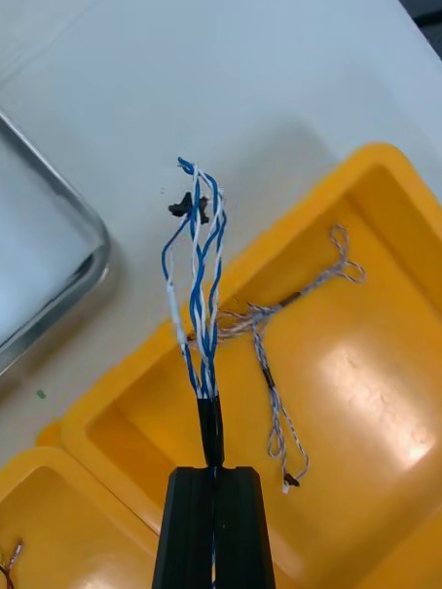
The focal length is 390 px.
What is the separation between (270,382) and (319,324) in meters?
0.07

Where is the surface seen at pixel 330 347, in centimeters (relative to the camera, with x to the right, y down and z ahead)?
(9.6, 4.6, 34.0)

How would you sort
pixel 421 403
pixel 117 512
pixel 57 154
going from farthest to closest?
pixel 421 403 → pixel 57 154 → pixel 117 512

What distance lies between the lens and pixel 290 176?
0.33 m

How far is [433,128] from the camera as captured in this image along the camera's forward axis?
1.107ft

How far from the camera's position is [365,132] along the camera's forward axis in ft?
1.08

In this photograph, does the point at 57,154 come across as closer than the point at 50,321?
No

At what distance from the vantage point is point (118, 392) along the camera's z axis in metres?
0.26

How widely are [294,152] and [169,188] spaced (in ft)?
0.36

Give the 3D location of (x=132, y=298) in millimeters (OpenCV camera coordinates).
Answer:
(-73, 3, 319)

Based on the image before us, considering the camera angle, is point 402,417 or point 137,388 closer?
point 137,388

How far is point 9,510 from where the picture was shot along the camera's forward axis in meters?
0.32

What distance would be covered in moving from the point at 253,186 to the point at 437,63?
0.644 ft

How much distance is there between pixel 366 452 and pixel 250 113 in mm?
318

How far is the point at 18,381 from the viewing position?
1.029 ft

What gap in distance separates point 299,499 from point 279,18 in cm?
41.8

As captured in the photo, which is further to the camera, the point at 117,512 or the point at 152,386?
the point at 152,386

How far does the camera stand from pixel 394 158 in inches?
10.38

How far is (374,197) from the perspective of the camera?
0.30 metres

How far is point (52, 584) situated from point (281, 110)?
0.45 metres

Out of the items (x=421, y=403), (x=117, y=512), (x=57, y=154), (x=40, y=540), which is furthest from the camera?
(x=421, y=403)

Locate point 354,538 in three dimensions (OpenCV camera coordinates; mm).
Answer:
(127, 232, 364)

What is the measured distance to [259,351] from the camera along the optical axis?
0.33 m
